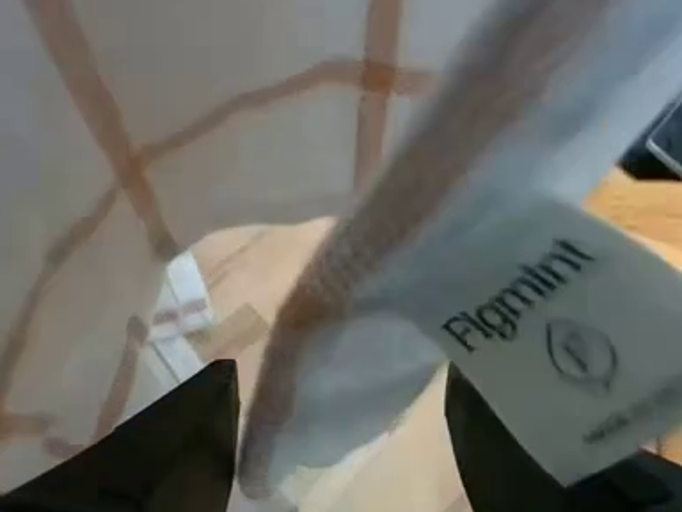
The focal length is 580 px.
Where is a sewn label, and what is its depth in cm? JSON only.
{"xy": [601, 352], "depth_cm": 6.1}
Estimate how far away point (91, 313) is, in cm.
23.1
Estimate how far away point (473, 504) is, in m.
0.092
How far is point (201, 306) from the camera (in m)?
0.256
